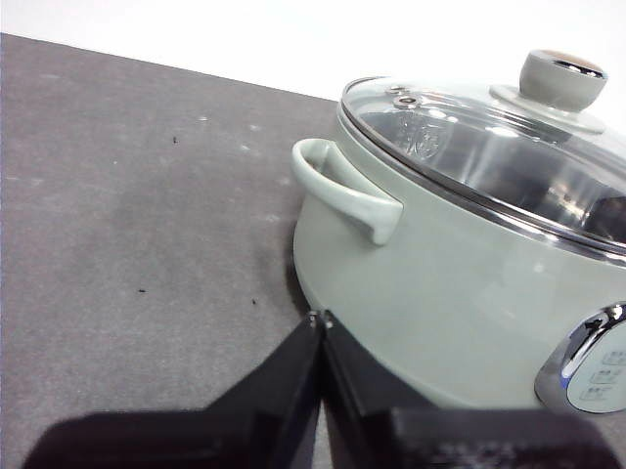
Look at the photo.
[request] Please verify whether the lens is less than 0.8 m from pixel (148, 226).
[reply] yes
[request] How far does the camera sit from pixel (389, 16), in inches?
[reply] Somewhere near 28.9 in.
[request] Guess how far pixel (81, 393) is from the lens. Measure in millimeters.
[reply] Somewhere near 224 mm.
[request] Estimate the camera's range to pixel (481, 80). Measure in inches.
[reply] Roughly 32.8 in.
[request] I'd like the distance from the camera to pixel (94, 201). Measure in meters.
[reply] Approximately 0.358 m.
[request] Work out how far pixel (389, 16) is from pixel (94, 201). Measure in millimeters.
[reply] Just about 583 mm.
